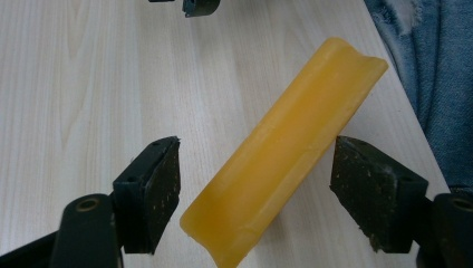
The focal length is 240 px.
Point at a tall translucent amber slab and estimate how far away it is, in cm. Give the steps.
Location: (232, 211)
Endpoints: (205, 246), (361, 55)
Size in pixels = √((361 − 205)² + (246 − 55)²) = 247 px
Actual size ≈ 10.0 cm
Distance from the camera = focal length × actual size / size in pixels = 240 × 10.0 / 247 = 9.7 cm
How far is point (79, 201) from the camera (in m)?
0.07
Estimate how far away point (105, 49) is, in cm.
22.0
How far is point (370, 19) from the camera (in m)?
0.19
